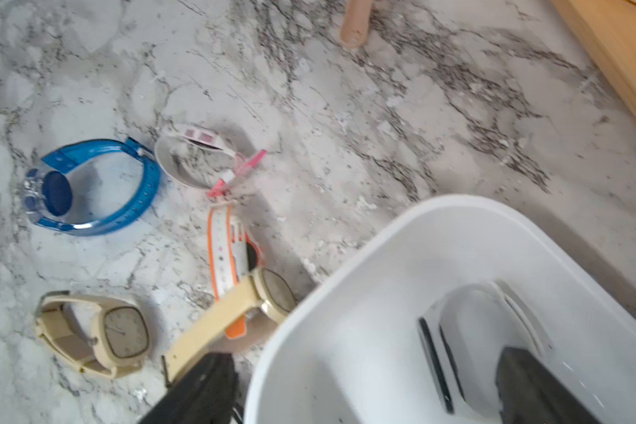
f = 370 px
what depth is the blue watch at (45,186) at
Measure in centimeters. A rough figure will do. Spell it out. -> Twenty-four centimetres.
I need to know whether the cream watch at (111,355) is less than 35 centimetres from the hand's fingertips. -> Yes.
Would the gripper have to move left or right to meet the blue watch at (45,186)? -> Left.
